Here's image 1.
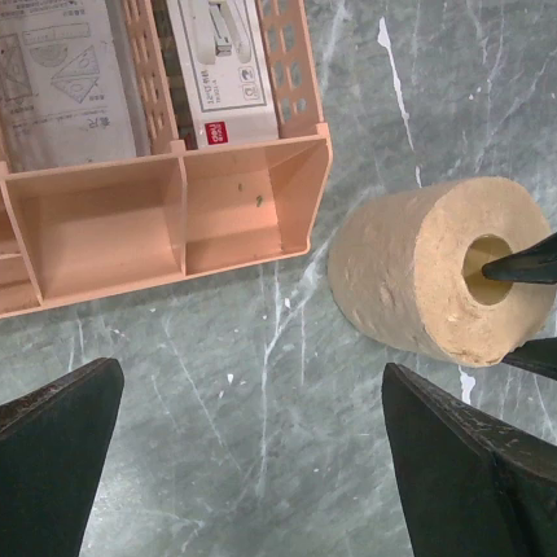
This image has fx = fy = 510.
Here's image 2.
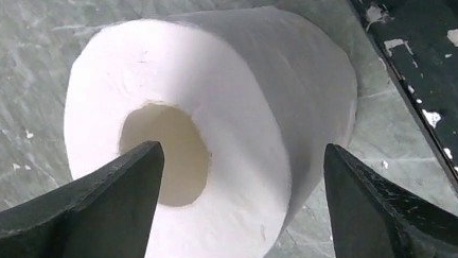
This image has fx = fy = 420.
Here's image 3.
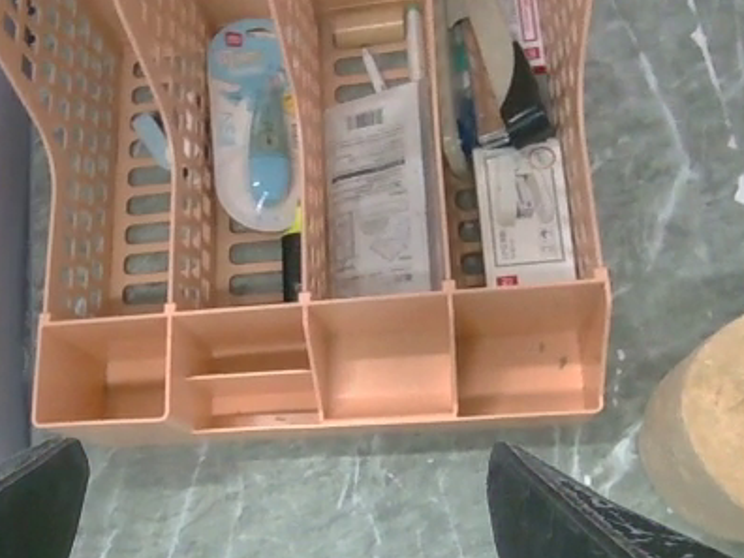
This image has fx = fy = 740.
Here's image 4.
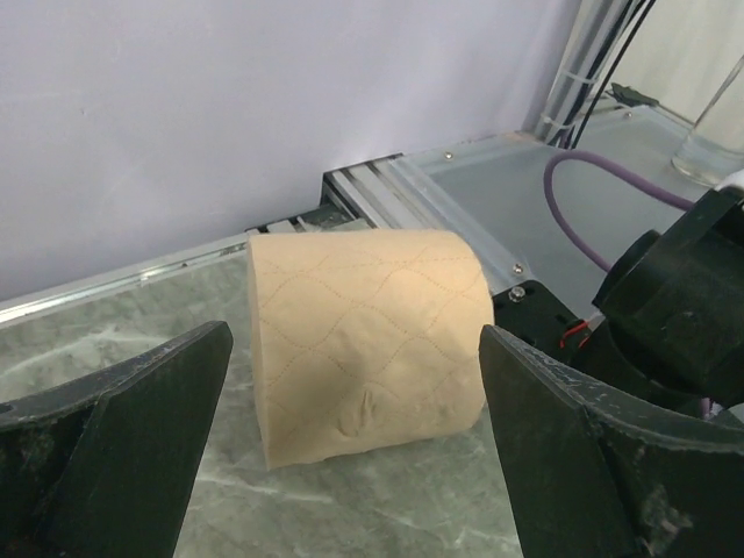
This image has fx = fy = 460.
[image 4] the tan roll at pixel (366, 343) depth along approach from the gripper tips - 0.025 m
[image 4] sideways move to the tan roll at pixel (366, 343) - left: 0.003 m
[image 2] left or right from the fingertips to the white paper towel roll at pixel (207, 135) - left
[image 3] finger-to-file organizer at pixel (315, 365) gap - 0.279 m
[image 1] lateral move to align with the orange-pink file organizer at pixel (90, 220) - left: 0.106 m
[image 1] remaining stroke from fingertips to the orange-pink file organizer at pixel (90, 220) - 0.145 m
